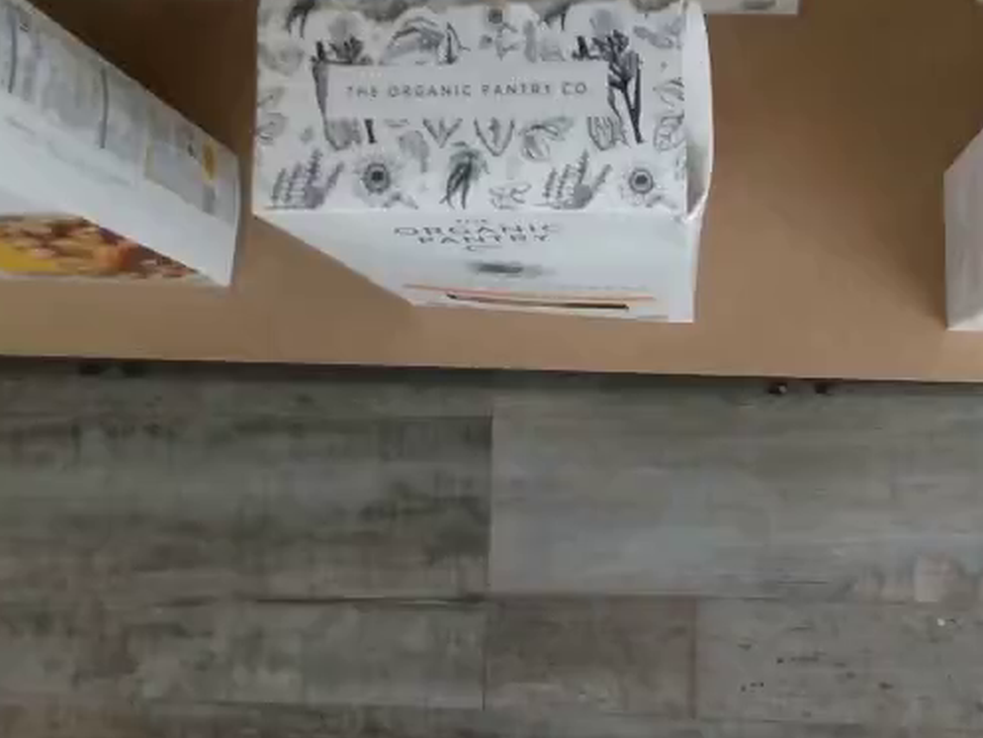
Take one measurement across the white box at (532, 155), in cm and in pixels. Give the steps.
Actual size: about 12.2 cm
Opposite edges: (258, 145), (709, 162)
Size in the image = sqrt((709 - 258)^2 + (162 - 145)^2) = 451 px
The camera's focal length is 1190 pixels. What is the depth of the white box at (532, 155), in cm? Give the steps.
Depth = focal length * actual size / size in the image = 1190 * 12.2 / 451 = 32.2 cm
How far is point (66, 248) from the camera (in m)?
0.424
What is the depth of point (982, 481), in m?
0.541
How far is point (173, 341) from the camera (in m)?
0.512
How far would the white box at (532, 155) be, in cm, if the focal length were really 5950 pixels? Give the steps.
Depth = focal length * actual size / size in the image = 5950 * 12.2 / 451 = 161.0 cm
